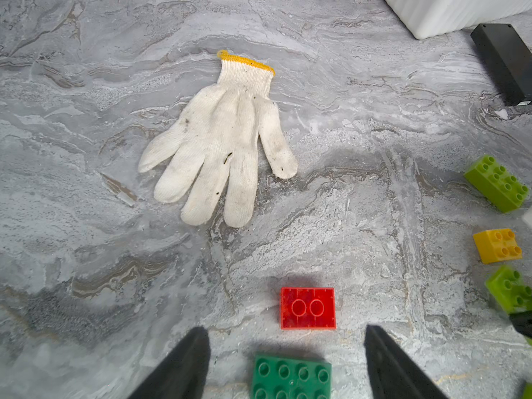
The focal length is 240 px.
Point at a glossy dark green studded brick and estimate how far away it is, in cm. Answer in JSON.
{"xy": [292, 384], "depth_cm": 19.2}
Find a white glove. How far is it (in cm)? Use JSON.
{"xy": [230, 111], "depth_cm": 28.5}
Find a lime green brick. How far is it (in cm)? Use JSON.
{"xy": [496, 183], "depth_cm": 28.6}
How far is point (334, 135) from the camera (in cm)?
30.4
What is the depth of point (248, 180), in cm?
25.9
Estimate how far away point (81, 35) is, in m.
0.31
